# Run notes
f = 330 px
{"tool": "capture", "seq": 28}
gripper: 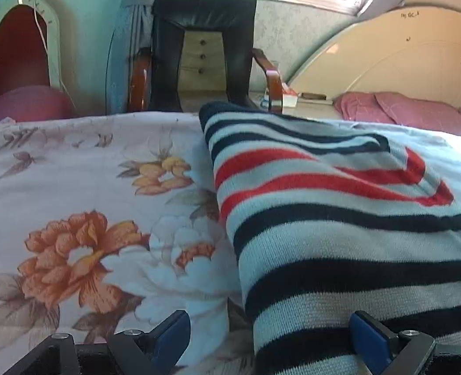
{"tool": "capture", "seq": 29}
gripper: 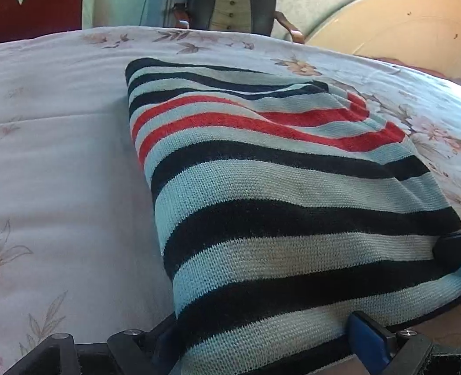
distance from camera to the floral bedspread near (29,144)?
Roughly 24.1 cm.

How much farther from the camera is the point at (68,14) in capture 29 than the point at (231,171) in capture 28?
110.0 cm.

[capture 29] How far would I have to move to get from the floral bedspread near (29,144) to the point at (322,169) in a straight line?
Roughly 23.3 cm.

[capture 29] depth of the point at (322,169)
Roughly 18.5 cm.

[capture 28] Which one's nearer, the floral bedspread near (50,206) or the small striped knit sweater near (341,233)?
The small striped knit sweater.

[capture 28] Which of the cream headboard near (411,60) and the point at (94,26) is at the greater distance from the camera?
The cream headboard near (411,60).

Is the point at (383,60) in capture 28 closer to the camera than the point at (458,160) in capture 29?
No.

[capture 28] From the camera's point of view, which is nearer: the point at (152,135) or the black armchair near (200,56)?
The point at (152,135).

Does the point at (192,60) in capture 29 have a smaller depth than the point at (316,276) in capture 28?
No.

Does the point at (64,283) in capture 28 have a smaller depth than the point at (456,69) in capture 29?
Yes.

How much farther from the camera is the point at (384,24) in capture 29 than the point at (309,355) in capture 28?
152.8 cm.

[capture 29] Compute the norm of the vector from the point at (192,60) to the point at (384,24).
Roughly 175.7 cm.

